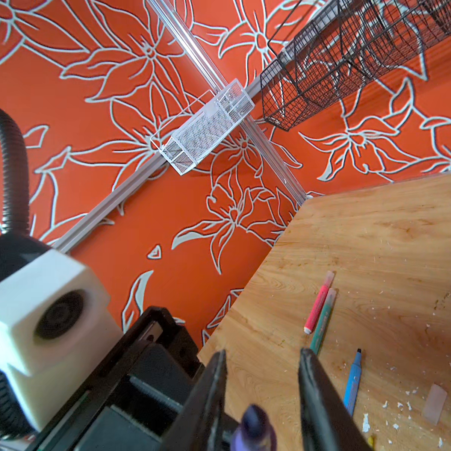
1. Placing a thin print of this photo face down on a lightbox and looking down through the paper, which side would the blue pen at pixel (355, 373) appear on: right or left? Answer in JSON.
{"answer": "left"}
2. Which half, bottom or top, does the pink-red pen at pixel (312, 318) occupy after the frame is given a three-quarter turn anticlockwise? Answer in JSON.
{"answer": "bottom"}
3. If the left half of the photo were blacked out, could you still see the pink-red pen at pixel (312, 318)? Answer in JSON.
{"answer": "yes"}
